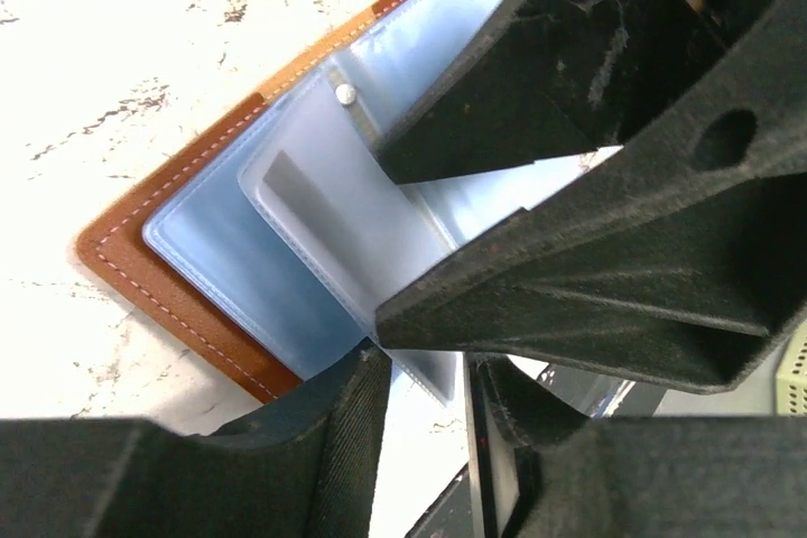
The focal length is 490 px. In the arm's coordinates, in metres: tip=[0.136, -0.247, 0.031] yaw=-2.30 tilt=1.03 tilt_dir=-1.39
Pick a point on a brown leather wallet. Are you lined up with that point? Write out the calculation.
Brown leather wallet: at (114, 252)
Where the gripper would land if lowered straight down: (427, 335)
Offset right in the image ≈ -0.074 m
Offset up in the image ≈ 0.029 m
Image right, in the arm's axes = (cos(yaw), sin(yaw)) = (cos(-2.30), sin(-2.30)) = (-0.666, -0.746)
Image up, in the arm's axes = (-sin(yaw), cos(yaw)) = (0.746, -0.666)
Move = offset right × image right + offset up × image up = -0.074 × (-0.666, -0.746) + 0.029 × (0.746, -0.666) = (0.071, 0.036) m
Goal = tip + move = (0.136, -0.247) + (0.071, 0.036) = (0.207, -0.211) m
Length of the move = √(0.071² + 0.036²) = 0.080 m
Lined up (within 0.02 m)? 0.080 ≥ 0.02, so no
